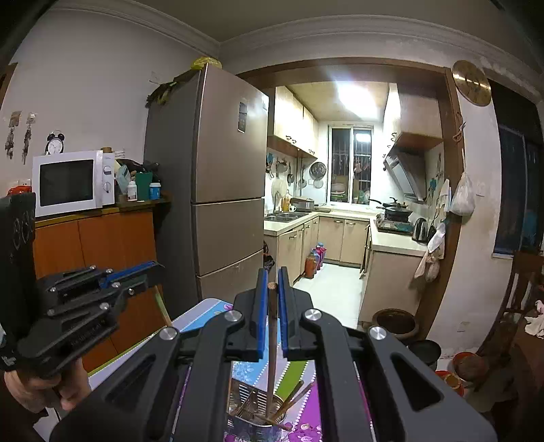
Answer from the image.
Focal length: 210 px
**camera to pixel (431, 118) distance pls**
roughly 42.0 inches

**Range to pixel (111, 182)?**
roughly 28.2 inches

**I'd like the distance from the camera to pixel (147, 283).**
roughly 5.4 inches

